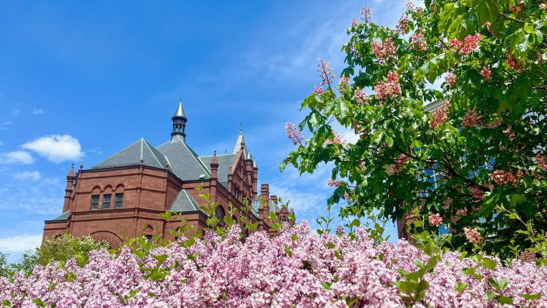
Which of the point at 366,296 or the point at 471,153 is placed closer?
the point at 366,296

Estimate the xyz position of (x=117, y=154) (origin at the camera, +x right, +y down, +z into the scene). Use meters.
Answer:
(-21.73, 0.10, 51.19)

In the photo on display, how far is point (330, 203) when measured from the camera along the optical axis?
8336mm

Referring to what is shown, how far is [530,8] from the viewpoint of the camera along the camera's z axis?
18.0ft

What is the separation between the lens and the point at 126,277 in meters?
3.18

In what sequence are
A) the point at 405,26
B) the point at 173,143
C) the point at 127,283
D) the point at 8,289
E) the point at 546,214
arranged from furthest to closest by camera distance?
the point at 173,143, the point at 405,26, the point at 546,214, the point at 8,289, the point at 127,283

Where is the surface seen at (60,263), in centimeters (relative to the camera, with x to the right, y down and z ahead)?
(-281, 144, 486)

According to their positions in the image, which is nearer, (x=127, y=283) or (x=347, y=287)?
(x=347, y=287)

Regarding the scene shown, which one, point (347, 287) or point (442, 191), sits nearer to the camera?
point (347, 287)

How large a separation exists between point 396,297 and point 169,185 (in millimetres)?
48458

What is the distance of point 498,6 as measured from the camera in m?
4.31

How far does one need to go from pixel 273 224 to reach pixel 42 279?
9.29 feet

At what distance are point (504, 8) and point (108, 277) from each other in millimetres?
6387

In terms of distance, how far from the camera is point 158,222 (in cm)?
4381

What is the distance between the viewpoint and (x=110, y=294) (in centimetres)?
275

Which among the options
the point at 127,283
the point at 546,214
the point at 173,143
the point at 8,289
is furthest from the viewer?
the point at 173,143

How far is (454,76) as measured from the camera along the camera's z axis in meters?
7.31

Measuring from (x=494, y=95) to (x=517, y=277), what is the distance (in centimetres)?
390

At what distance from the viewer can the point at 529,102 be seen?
22.1ft

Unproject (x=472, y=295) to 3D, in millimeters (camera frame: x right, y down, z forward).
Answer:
(1405, 997, 2594)

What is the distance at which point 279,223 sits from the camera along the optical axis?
13.0ft

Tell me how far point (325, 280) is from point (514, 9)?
5.84 m

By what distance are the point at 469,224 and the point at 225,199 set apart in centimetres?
4787
